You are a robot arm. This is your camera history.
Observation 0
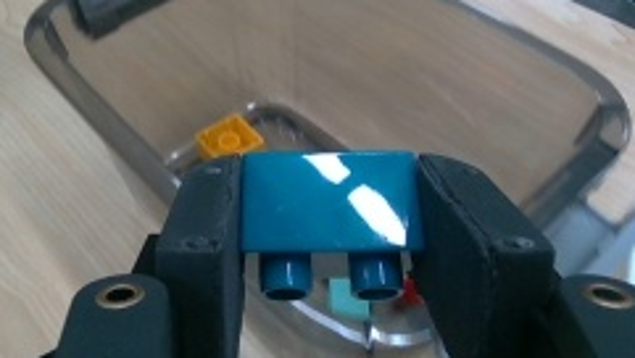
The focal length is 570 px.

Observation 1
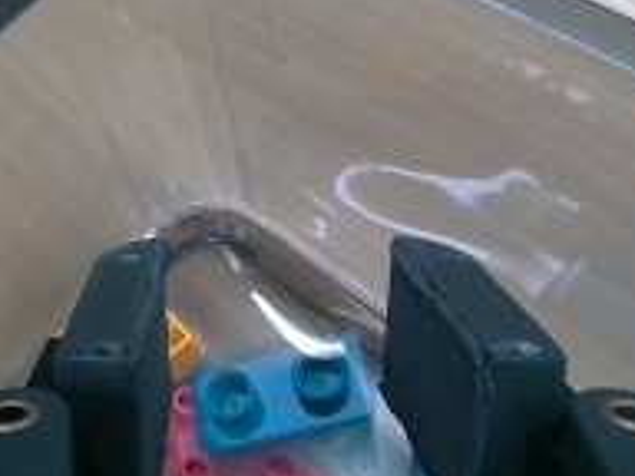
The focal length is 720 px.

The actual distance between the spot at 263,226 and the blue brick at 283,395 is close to 6.8 cm.
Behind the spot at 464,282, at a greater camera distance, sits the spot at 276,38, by 19.8 cm.
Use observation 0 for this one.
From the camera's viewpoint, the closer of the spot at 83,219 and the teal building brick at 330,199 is the teal building brick at 330,199.
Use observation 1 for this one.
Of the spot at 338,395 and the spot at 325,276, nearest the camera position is the spot at 338,395.
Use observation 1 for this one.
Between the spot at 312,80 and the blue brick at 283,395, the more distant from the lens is the spot at 312,80.
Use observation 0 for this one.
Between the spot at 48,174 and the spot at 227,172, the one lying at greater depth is the spot at 48,174.
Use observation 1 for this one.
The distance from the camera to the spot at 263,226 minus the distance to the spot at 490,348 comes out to 17.3 cm.
